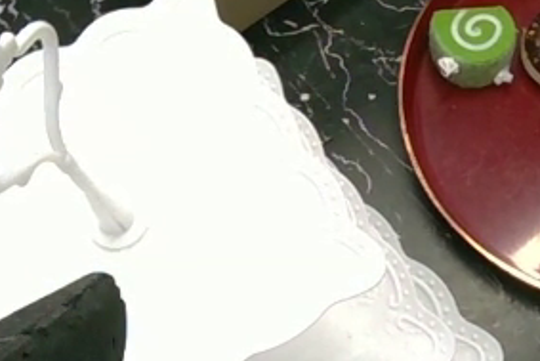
In the photo, is the white three-tier stand at pixel <159, 220> right or left of the dark red tray at pixel <502, 144>? left
relative to the white three-tier stand at pixel <159, 220>, is the green roll left or right in the picture? right
Moving the white three-tier stand at pixel <159, 220> so it sits at the dark red tray at pixel <502, 144>: farther from the camera, or closer to the camera? farther
